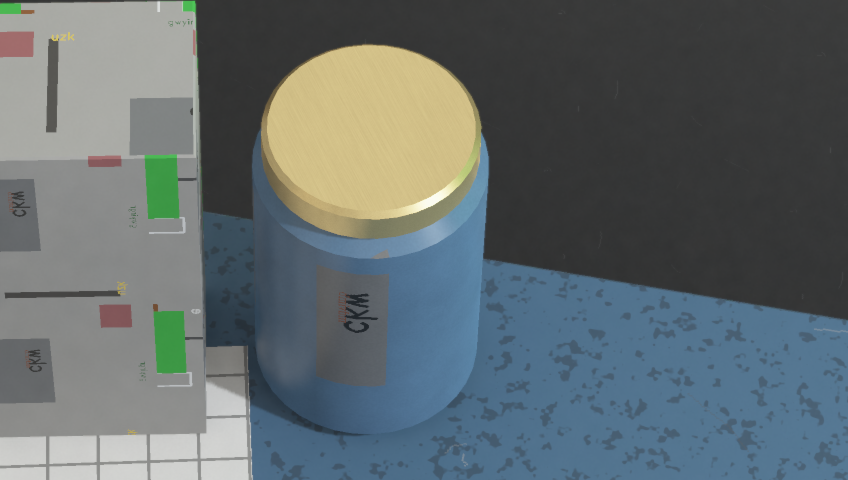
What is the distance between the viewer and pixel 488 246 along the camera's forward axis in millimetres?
1807

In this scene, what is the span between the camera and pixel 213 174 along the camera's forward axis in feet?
5.912

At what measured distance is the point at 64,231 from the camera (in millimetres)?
1239

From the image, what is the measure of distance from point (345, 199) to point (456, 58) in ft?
1.510

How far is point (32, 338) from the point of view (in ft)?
4.228

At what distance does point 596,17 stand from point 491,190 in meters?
0.146

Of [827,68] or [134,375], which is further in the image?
[827,68]

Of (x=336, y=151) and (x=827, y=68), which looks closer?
(x=336, y=151)

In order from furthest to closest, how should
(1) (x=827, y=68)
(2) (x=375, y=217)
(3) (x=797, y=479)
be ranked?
(1) (x=827, y=68)
(3) (x=797, y=479)
(2) (x=375, y=217)

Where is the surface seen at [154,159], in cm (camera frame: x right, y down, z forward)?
(-8.7, -2.6, 120.9)

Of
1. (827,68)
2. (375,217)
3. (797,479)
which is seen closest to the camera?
(375,217)

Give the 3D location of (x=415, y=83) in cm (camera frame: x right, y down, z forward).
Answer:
(-0.3, -5.3, 127.1)

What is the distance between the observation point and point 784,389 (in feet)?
4.473

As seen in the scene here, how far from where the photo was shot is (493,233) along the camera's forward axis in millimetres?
1798

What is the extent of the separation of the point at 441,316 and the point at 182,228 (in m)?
0.107

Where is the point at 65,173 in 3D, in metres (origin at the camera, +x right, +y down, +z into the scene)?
(-0.117, -0.022, 1.213)

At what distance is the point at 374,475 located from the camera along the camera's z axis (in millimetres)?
1337

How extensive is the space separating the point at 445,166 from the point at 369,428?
0.424 feet

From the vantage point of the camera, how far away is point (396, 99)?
1267 mm

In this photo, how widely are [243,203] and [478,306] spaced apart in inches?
19.57

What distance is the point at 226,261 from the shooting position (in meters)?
1.390

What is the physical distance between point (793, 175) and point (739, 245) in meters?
0.064

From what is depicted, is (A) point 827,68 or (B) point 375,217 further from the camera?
(A) point 827,68
